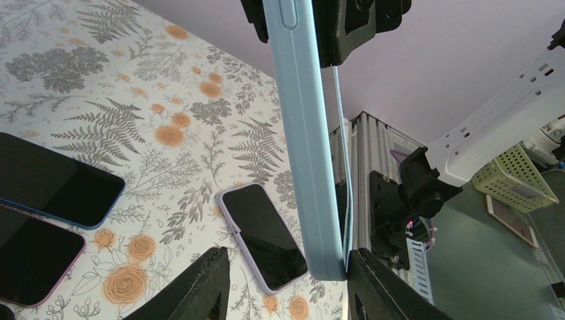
After a pan to centre the dark phone at x=42, y=248 that goes twice as far as needed, on which side of centre does the dark phone at x=42, y=248 end up, left or right? right
To line up the gripper with the dark phone at x=42, y=248, which way, right or left, should the gripper be moved in the camera's view? left
